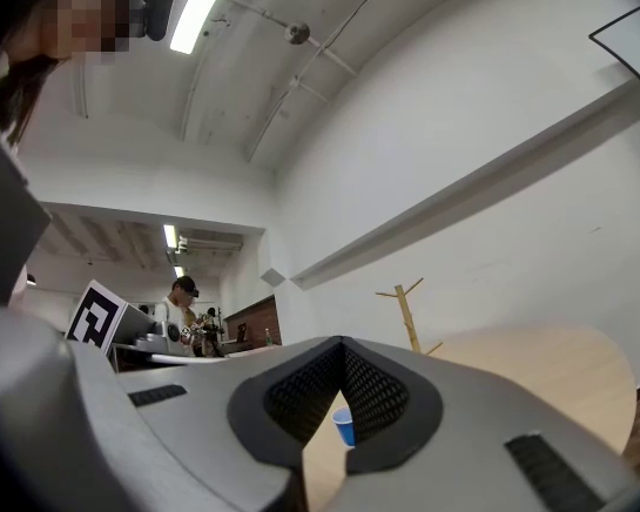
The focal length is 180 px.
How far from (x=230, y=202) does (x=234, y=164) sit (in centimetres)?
63.2

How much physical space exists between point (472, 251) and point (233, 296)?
4.940 m

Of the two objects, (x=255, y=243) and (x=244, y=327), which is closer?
(x=255, y=243)

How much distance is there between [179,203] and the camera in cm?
158.3

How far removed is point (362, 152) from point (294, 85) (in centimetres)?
103.5

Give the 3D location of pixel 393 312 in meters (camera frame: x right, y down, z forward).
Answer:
(0.485, 0.387, 1.093)

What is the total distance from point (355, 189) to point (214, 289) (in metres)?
5.789

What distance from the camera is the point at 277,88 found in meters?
1.479

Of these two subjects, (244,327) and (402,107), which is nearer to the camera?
(402,107)

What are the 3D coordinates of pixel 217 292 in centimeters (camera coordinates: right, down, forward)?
(-332.0, 121.2, 541.1)

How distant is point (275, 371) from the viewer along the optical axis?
0.067 meters

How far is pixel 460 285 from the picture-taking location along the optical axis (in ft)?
2.533

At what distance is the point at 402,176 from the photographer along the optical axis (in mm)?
918

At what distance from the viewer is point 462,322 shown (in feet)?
2.455

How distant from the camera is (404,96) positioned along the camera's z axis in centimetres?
87.3

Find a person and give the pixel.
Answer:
(182,308)

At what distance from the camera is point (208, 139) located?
1.928 m
